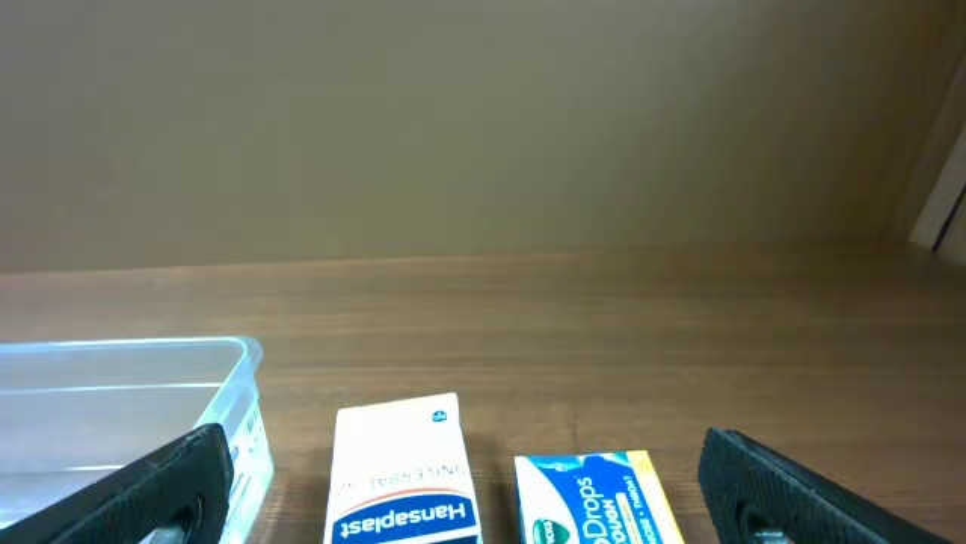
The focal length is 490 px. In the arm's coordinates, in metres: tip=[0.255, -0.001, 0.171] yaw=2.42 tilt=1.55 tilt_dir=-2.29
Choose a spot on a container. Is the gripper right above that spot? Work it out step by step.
Container: pixel (101, 399)
Spot straight below the gripper: below the picture
Gap right in the picture ≈ -0.252 m
Gap up in the picture ≈ 0.174 m
Picture right, in the arm's axes = (cos(yaw), sin(yaw)) = (cos(2.42), sin(2.42)) = (-0.751, 0.661)
Picture up, in the arm's axes = (-sin(yaw), cos(yaw)) = (-0.661, -0.751)
Move = gap right · picture right + gap up · picture up = -0.252 · (-0.751, 0.661) + 0.174 · (-0.661, -0.751) = (0.074, -0.297) m
New position = tip + move = (0.255, -0.001) + (0.074, -0.297) = (0.329, -0.298) m
Length of the move = √(0.074² + (-0.297)²) = 0.306 m
Lined up (within 0.02 m)? 0.306 ≥ 0.02, so no
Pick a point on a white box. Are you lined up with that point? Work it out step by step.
White box: pixel (400, 491)
Spot straight below the gripper: below the picture
Gap right in the picture ≈ -0.049 m
Gap up in the picture ≈ 0.116 m
Picture right, in the arm's axes = (cos(yaw), sin(yaw)) = (cos(2.42), sin(2.42)) = (-0.751, 0.661)
Picture up, in the arm's axes = (-sin(yaw), cos(yaw)) = (-0.661, -0.751)
Move = gap right · picture right + gap up · picture up = -0.049 · (-0.751, 0.661) + 0.116 · (-0.661, -0.751) = (-0.040, -0.120) m
New position = tip + move = (0.255, -0.001) + (-0.040, -0.120) = (0.215, -0.121) m
Length of the move = √((-0.040)² + (-0.120)²) = 0.126 m
Lined up (within 0.02 m)? 0.126 ≥ 0.02, so no
